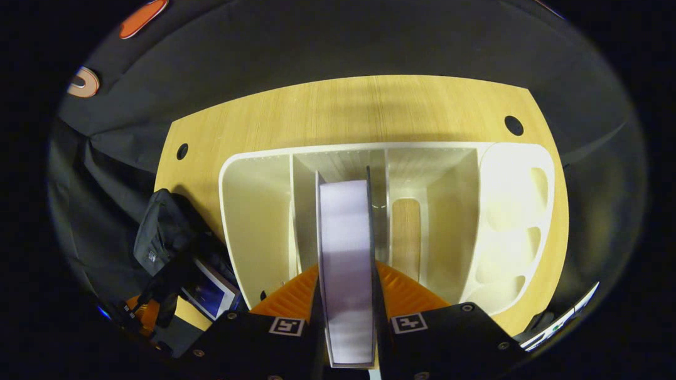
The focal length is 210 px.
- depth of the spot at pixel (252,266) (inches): 9.4
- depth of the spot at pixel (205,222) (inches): 15.4
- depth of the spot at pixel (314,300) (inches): 3.9
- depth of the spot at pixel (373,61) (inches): 12.2
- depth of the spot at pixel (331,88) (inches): 15.2
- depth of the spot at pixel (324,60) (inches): 12.0
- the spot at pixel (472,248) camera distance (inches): 6.0
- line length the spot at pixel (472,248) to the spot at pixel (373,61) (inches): 14.9
